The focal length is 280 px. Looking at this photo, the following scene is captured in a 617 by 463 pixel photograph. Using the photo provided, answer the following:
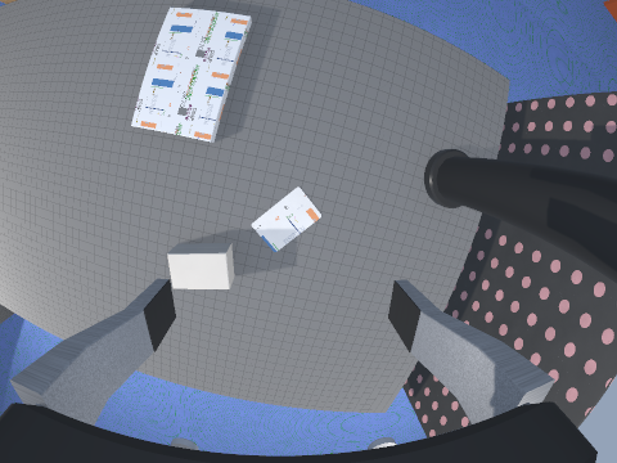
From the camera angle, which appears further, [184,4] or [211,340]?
[211,340]

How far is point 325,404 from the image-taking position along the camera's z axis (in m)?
0.498

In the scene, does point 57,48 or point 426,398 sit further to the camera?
point 426,398

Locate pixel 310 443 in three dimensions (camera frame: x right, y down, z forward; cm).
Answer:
(2.8, 128.5, 138.5)

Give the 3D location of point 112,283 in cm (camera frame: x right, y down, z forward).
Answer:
(-33.0, 8.9, 39.1)

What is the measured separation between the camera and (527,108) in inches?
16.27

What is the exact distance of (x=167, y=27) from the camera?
0.283 metres

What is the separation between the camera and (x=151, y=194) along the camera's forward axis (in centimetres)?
36.3

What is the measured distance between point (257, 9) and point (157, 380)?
155.0 centimetres

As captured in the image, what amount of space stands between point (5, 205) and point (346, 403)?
81.3 centimetres

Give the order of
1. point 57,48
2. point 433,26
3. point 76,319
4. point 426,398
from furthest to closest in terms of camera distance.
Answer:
point 433,26
point 426,398
point 76,319
point 57,48

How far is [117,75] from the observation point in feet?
1.012

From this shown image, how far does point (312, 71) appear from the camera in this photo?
0.342m

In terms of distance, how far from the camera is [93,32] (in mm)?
279

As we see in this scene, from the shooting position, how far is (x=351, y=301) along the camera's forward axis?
0.436 meters

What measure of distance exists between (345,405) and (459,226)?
0.412m

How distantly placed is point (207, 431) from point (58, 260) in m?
1.466

